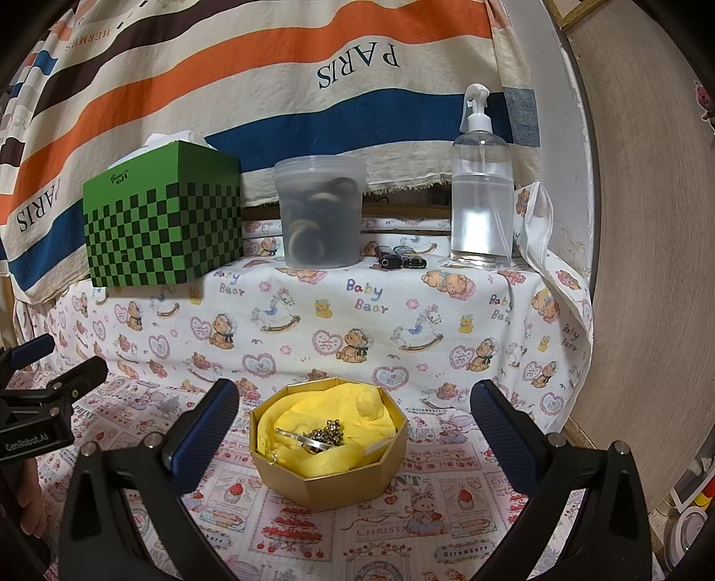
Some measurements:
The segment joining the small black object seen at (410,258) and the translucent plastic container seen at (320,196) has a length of 99 mm.
